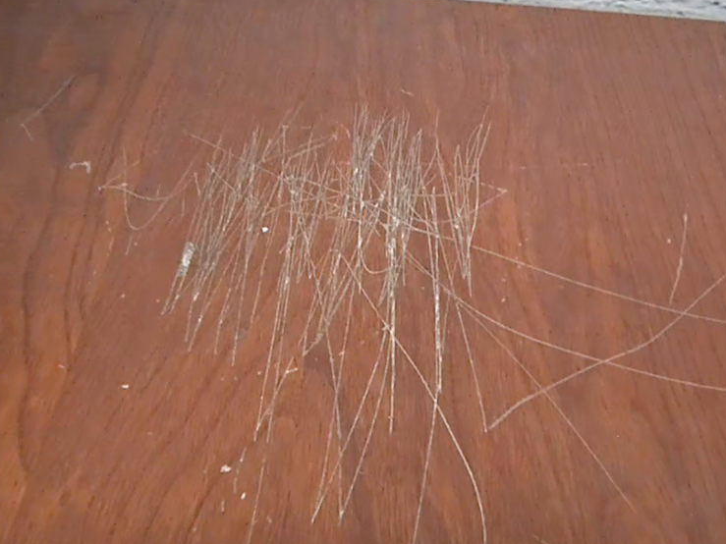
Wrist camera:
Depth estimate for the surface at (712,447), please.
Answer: 20.0 centimetres
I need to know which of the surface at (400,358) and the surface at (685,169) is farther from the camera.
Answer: the surface at (685,169)
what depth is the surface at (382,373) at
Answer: 21.0 centimetres
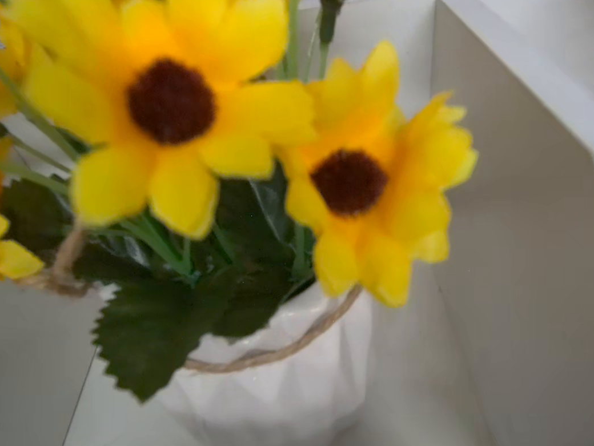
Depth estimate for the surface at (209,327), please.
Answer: 8.3 centimetres
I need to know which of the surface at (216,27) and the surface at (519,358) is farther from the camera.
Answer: the surface at (519,358)
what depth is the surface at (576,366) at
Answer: 7.6 centimetres
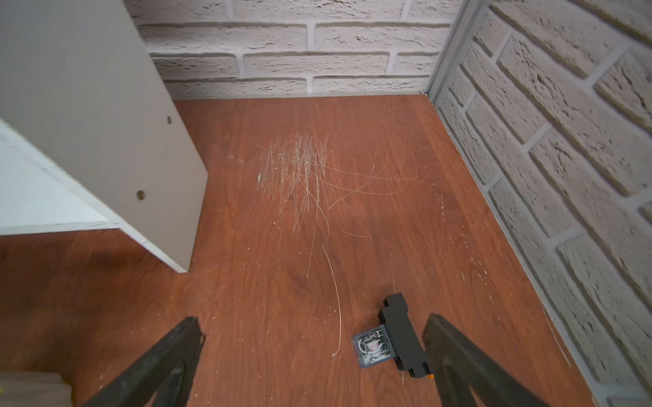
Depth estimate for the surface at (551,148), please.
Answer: 29.8 centimetres
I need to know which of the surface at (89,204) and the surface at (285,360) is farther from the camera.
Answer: the surface at (285,360)
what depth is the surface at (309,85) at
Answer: 49.9 centimetres
